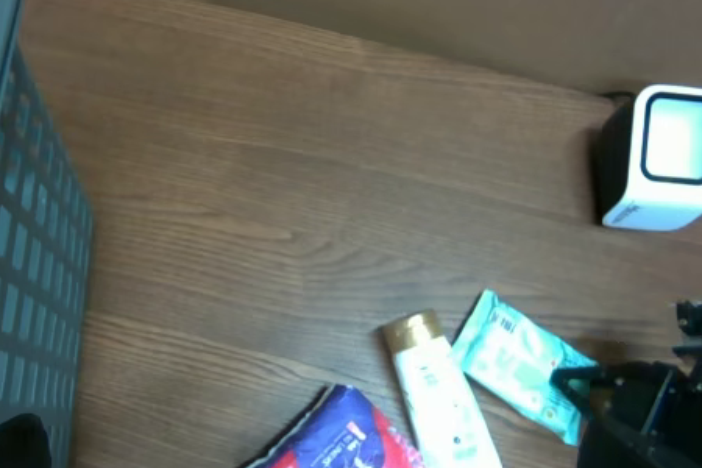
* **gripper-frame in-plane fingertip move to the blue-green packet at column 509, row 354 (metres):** right: 0.185 / down: 0.201
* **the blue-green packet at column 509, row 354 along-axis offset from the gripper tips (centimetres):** 30.4
